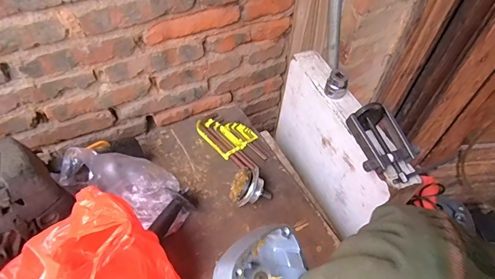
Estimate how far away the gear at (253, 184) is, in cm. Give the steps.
Opposite edges: (229, 193), (264, 184)
True size ≈ 6.6 cm
Size in pixels = √((264 - 229)² + (193 - 184)²) = 36 px
Focal length ≈ 340 px
Distance = focal length · true size / size in pixels = 340 · 6.6 / 36 = 62.3 cm
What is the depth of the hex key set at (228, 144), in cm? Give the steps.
Opposite edges: (205, 116), (258, 166)
True size ≈ 15.4 cm
Size in pixels = √((258 - 205)² + (166 - 116)²) = 73 px
Distance = focal length · true size / size in pixels = 340 · 15.4 / 73 = 71.7 cm
